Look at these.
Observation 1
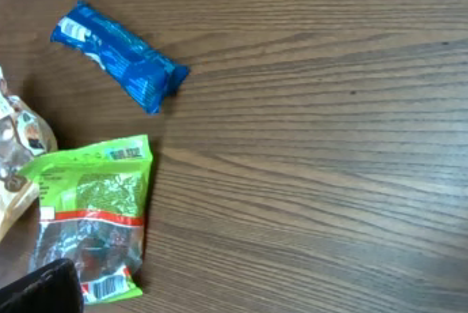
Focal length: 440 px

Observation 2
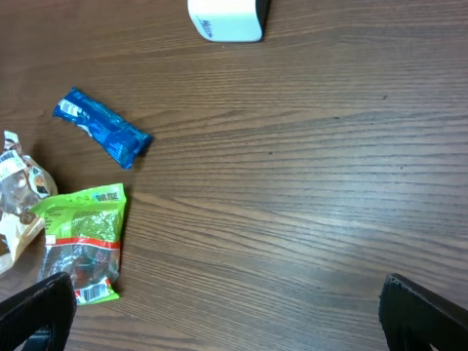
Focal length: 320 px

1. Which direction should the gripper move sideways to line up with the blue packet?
left
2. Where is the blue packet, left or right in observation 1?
left
